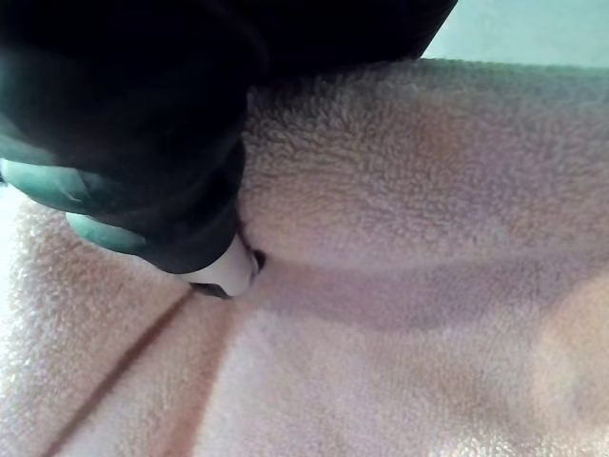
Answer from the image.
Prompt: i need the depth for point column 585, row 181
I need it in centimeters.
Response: 9.2 cm.

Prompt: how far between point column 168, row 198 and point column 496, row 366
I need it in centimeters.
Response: 12.2 cm.

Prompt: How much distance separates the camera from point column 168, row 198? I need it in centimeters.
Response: 6.3 cm.

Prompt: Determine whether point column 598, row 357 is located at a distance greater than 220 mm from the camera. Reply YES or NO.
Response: NO.

